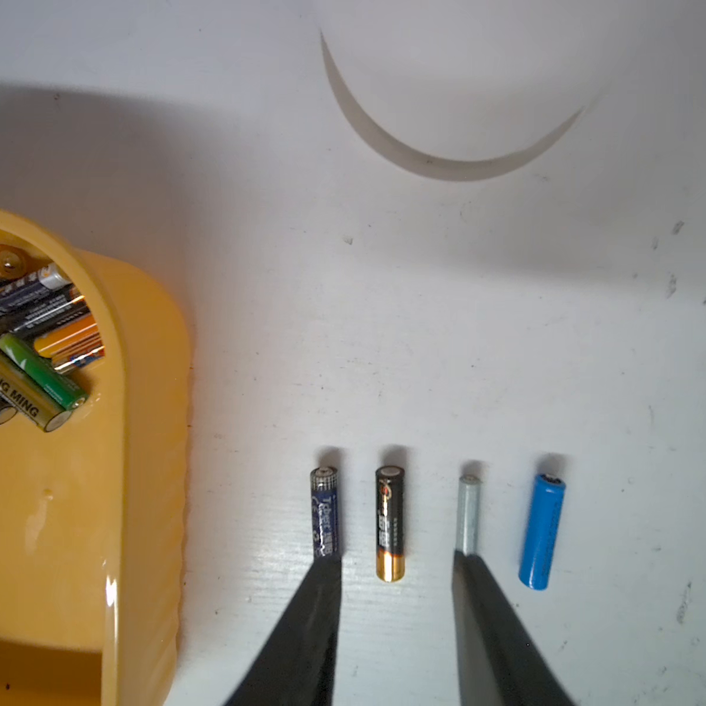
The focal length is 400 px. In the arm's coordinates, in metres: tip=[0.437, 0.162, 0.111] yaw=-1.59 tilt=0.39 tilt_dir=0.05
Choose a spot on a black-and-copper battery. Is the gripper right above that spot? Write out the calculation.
Black-and-copper battery: pixel (389, 474)
Where the gripper would land: (398, 444)
Error right in the image ≈ -0.004 m
Error up in the image ≈ -0.010 m
Image right, in the arm's axes = (cos(yaw), sin(yaw)) = (cos(-1.59), sin(-1.59)) = (-0.019, -1.000)
Image up, in the arm's axes = (-sin(yaw), cos(yaw)) = (1.000, -0.019)
Move = error right × image right + error up × image up = -0.004 × (-0.019, -1.000) + (-0.010) × (1.000, -0.019) = (-0.010, 0.004) m
Target = tip + move = (0.437, 0.162) + (-0.010, 0.004) = (0.427, 0.166) m
Distance to move = √((-0.010)² + 0.004²) = 0.011 m
Lined up (within 0.02 m)? 0.011 < 0.02, so yes
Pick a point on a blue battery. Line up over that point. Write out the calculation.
Blue battery: pixel (546, 503)
Where the gripper would land: (398, 444)
Error right in the image ≈ 0.068 m
Error up in the image ≈ -0.022 m
Image right, in the arm's axes = (cos(yaw), sin(yaw)) = (cos(-1.59), sin(-1.59)) = (-0.019, -1.000)
Image up, in the arm's axes = (-sin(yaw), cos(yaw)) = (1.000, -0.019)
Move = error right × image right + error up × image up = 0.068 × (-0.019, -1.000) + (-0.022) × (1.000, -0.019) = (-0.023, -0.068) m
Target = tip + move = (0.437, 0.162) + (-0.023, -0.068) = (0.414, 0.094) m
Distance to move = √((-0.023)² + (-0.068)²) = 0.072 m
Lined up already (within 0.02 m)? 0.072 ≥ 0.02, so no
